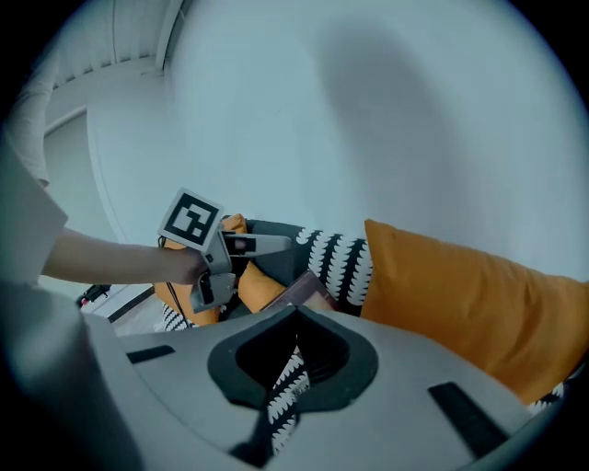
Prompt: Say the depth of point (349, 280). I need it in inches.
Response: The camera is 12.4 in from point (349, 280).

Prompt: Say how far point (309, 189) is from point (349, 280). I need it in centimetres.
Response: Around 26.2 cm.

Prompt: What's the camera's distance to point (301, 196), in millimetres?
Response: About 407 mm.

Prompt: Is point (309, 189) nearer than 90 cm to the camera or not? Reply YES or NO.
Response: YES

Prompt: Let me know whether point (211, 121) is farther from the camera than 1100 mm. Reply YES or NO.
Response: NO

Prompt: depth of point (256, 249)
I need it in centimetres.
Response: I'd estimate 21.4 cm.

